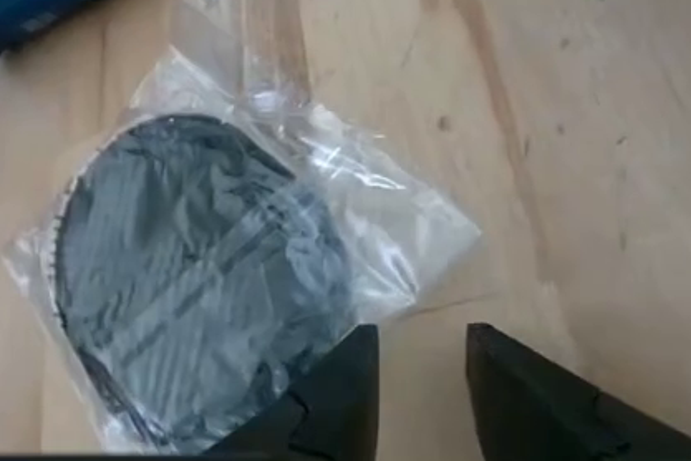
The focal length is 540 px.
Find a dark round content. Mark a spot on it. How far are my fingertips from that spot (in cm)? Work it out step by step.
Where the fingertips would meet: at (422, 345), depth ≈ 10.9 cm
Dark round content: at (199, 284), depth ≈ 13.3 cm
Forward = object depth - fingertip depth = 13.3 - 10.9 = 2.4 cm
Right of the fingertips ≈ -5.3 cm
Down from the fingertips ≈ -1.1 cm
Total distance = sqrt(forward^2 + right^2 + down^2) = sqrt(2.4^2 + (-5.3)^2 + (-1.1)^2) = 5.9 cm
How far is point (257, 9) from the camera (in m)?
0.16
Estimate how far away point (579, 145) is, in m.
0.11
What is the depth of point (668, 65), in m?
0.11
